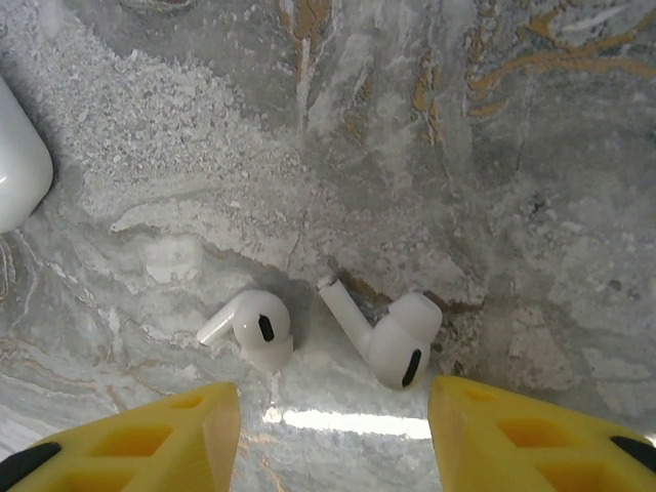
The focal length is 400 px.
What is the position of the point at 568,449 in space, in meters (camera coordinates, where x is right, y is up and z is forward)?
(0.036, -0.031, 0.060)

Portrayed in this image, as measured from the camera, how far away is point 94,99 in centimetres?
13.2

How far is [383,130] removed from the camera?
3.86 inches

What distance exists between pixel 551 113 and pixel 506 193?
19 mm

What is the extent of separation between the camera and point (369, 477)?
0.112 metres

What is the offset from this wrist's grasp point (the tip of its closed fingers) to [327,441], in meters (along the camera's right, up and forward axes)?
(-0.002, -0.021, 0.022)

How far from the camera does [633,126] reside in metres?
0.079

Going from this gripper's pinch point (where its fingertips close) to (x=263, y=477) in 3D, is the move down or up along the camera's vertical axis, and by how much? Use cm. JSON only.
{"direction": "down", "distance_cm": 3.8}

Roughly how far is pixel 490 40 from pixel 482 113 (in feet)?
0.051

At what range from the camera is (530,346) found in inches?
3.62

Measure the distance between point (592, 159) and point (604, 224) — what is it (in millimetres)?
14

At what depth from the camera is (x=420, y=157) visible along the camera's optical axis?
9.5 centimetres

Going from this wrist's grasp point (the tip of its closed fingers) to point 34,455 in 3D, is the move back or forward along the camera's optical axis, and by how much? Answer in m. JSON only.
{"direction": "back", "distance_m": 0.032}

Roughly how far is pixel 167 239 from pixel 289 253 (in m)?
0.044

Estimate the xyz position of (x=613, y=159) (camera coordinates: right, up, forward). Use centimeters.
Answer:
(5.8, 1.8, 8.1)

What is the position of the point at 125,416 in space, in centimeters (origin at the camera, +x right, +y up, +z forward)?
(-3.8, -3.1, 7.3)

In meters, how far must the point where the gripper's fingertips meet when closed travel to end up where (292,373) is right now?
0.026

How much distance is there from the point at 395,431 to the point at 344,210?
0.061 meters

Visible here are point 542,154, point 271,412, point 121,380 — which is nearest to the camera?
point 542,154

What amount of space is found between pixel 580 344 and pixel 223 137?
10.5cm

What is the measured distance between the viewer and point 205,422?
7.2 cm

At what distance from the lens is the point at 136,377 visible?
142 mm

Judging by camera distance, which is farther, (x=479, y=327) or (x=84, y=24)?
(x=84, y=24)

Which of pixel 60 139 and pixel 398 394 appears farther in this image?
pixel 60 139

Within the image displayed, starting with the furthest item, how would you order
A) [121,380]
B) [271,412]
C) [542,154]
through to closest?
[121,380] > [271,412] > [542,154]

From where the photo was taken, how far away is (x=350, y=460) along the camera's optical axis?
0.114 meters

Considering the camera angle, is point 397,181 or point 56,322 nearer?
point 397,181
